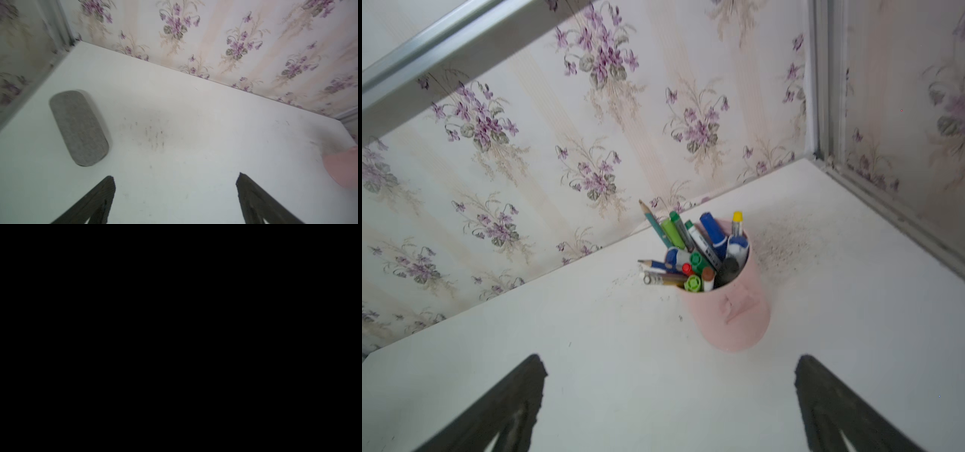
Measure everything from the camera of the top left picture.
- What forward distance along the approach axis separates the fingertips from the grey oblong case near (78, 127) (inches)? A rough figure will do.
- About 6 in
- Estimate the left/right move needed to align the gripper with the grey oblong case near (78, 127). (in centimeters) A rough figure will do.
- 20 cm left
